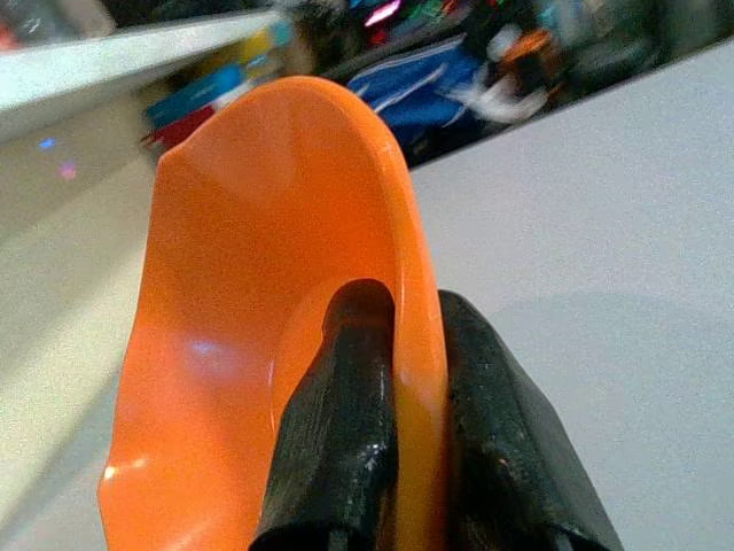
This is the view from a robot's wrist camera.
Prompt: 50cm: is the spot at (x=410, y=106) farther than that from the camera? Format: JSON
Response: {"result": true}

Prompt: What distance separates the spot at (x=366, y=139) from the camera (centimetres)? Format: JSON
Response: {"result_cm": 8.3}

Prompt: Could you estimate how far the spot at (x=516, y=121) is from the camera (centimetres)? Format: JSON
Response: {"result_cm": 68.8}

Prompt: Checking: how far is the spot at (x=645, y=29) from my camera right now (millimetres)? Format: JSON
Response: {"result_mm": 885}

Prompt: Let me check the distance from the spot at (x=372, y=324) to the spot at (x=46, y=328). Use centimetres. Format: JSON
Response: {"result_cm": 55.5}

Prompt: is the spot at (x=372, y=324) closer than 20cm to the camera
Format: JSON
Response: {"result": true}

